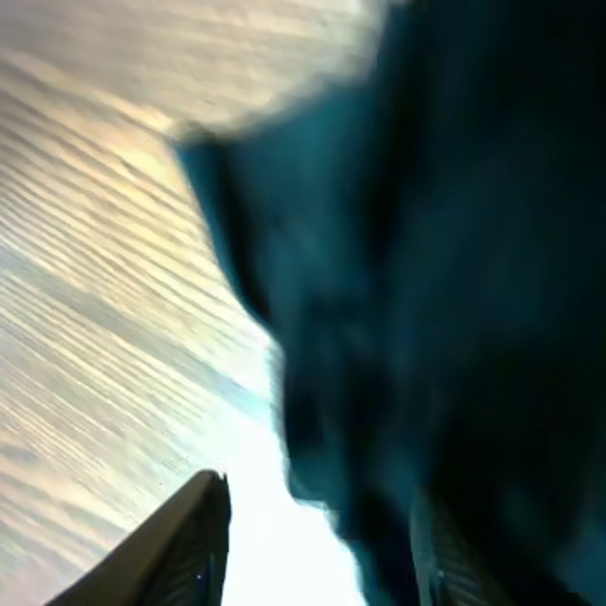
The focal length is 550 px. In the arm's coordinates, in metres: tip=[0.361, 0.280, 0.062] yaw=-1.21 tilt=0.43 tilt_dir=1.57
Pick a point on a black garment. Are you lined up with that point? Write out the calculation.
Black garment: at (537, 251)
Going straight down, the gripper lands at: (414, 360)
Offset right in the image: about 0.030 m
Offset up in the image: about 0.034 m
Image right, in the arm's axes = (cos(yaw), sin(yaw)) = (cos(-1.21), sin(-1.21)) = (0.353, -0.936)
Image up, in the arm's axes = (-sin(yaw), cos(yaw)) = (0.936, 0.353)
Move = offset right * image right + offset up * image up = 0.030 * (0.353, -0.936) + 0.034 * (0.936, 0.353) = (0.042, -0.016) m
Target = tip + move = (0.361, 0.280) + (0.042, -0.016) = (0.403, 0.264) m
Distance to move = sqrt(0.042^2 + (-0.016)^2) = 0.045 m
Lined up (within 0.02 m)? 0.045 >= 0.02, so no
